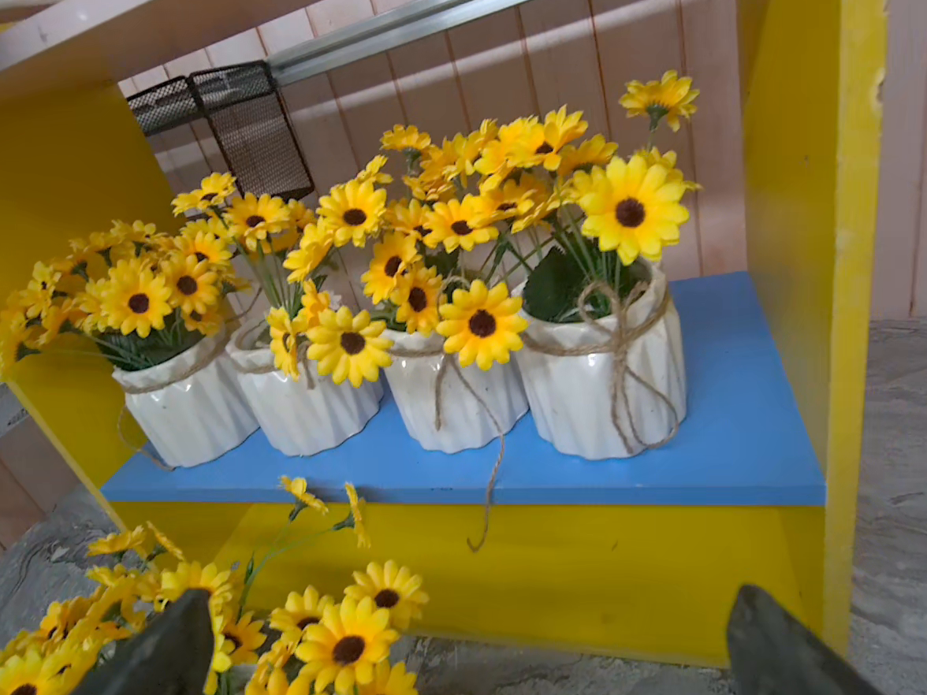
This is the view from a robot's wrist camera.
**Question:** Horizontally in the image, which side of the sunflower pot @ x=601, y=373 is the gripper on? Return JSON.
**Answer:** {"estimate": "left"}

**Question:** If the goal is clearance from the blue board @ x=738, y=458, is the correct sideways move for the gripper right or left? Return JSON.
**Answer:** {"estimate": "left"}

